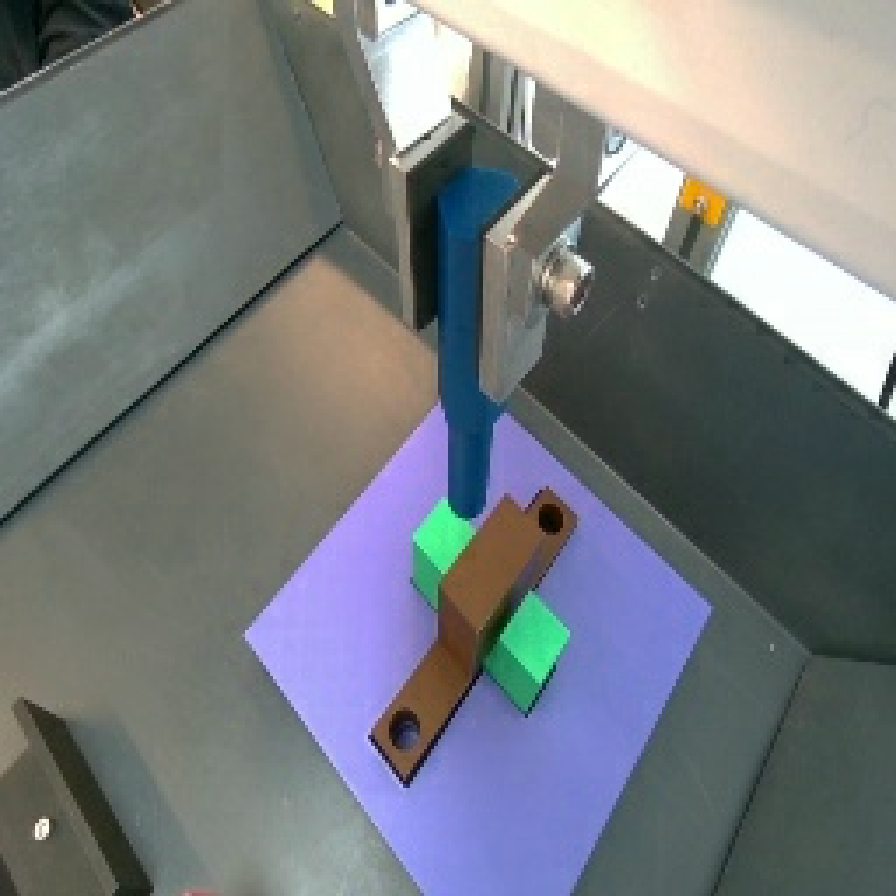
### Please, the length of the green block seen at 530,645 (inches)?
2.1 in

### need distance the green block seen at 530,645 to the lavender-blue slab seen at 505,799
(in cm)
7.8 cm

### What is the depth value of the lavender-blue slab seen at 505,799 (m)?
0.328 m

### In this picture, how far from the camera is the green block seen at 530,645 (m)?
0.311 m

